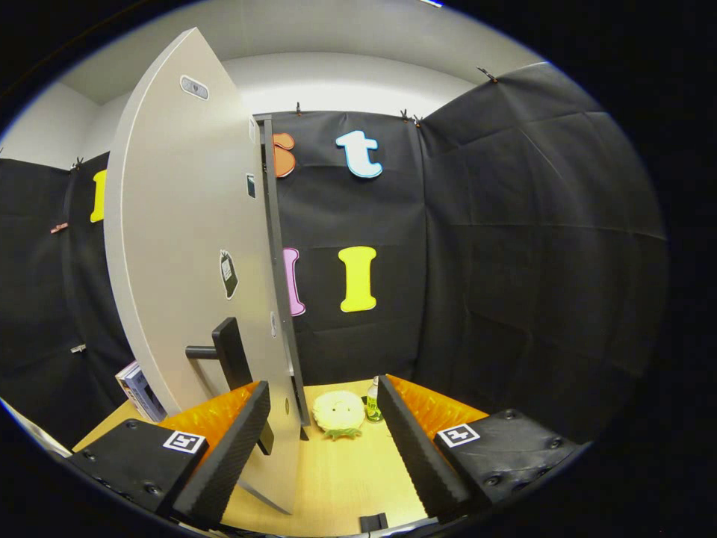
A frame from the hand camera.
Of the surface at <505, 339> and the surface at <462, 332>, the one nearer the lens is the surface at <505, 339>.
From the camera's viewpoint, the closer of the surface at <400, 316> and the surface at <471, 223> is the surface at <471, 223>.
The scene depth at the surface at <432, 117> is 861 mm.
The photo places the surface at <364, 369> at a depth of 1042 mm.
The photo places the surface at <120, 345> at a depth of 663 mm.
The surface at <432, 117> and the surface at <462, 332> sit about 1063 mm from each other.
